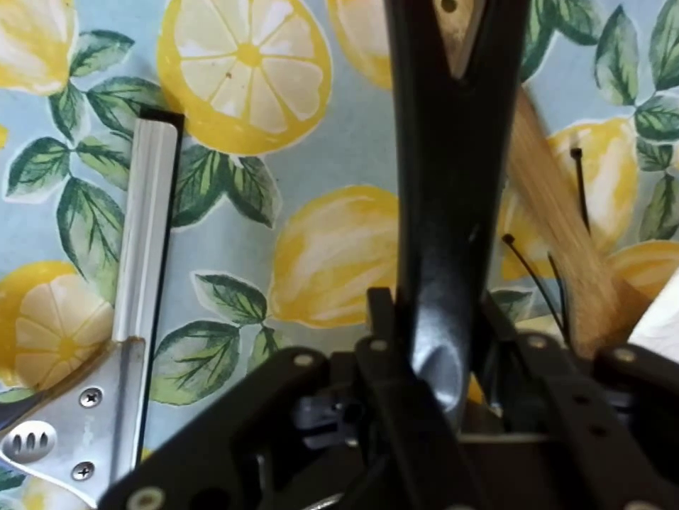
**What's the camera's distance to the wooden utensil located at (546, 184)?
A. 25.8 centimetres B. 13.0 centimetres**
A. 25.8 centimetres

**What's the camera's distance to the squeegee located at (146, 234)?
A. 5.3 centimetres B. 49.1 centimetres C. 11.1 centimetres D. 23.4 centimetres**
D. 23.4 centimetres

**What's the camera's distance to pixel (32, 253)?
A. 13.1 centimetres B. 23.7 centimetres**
B. 23.7 centimetres

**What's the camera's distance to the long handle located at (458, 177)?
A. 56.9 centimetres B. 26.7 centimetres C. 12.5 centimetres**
C. 12.5 centimetres

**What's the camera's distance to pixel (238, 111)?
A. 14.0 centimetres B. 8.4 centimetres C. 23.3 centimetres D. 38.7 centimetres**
C. 23.3 centimetres

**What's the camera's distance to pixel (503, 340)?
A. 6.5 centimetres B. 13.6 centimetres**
B. 13.6 centimetres

